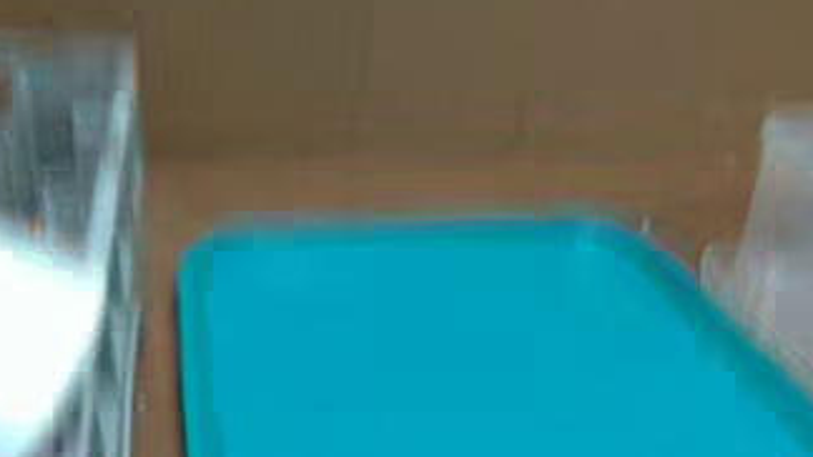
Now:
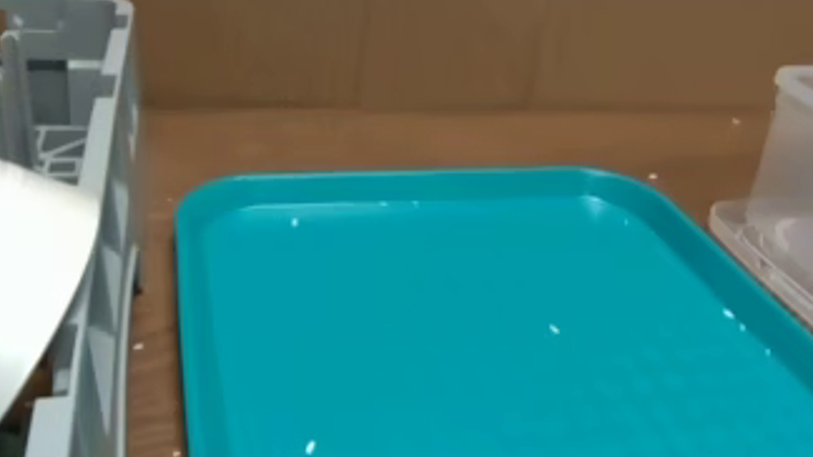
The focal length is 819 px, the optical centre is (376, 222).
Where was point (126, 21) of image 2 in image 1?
[129, 75]
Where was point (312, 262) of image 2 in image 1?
[312, 311]
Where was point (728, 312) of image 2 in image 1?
[720, 358]
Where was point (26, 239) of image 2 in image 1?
[37, 310]
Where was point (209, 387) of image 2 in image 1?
[211, 440]
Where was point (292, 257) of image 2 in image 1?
[292, 306]
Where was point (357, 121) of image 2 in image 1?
[356, 166]
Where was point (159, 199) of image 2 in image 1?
[162, 248]
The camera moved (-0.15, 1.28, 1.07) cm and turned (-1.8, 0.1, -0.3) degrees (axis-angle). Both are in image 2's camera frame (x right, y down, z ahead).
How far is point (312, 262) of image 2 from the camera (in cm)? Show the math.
Same point in image 1: (312, 311)
Lens distortion: small
With the camera's turn undone = (312, 311) rotated by (1.8, -0.1, 0.3) degrees = (310, 285)
Parallax in y = 285 − 262 = 23 px
Pixels from centre = 285 − 222 = 63 px
Depth = (focal length × move down − pixels from centre × move ahead) ÷ parallax = (819 × 1.28 − 63 × 1.07) ÷ 23 = (1048.32 − 67.41) ÷ 23 = 980.91 ÷ 23 = 42.6 cm
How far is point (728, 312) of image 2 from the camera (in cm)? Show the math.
Same point in image 1: (720, 358)
Lens distortion: small
With the camera's turn undone = (720, 358) rotated by (1.8, -0.1, 0.3) degrees = (716, 333)
Parallax in y = 333 − 312 = 21 px
Pixels from centre = 333 − 222 = 111 px
Depth = (focal length × move down − pixels from centre × move ahead) ÷ parallax = (819 × 1.28 − 111 × 1.07) ÷ 21 = (1048.32 − 118.77) ÷ 21 = 929.55 ÷ 21 = 44.3 cm
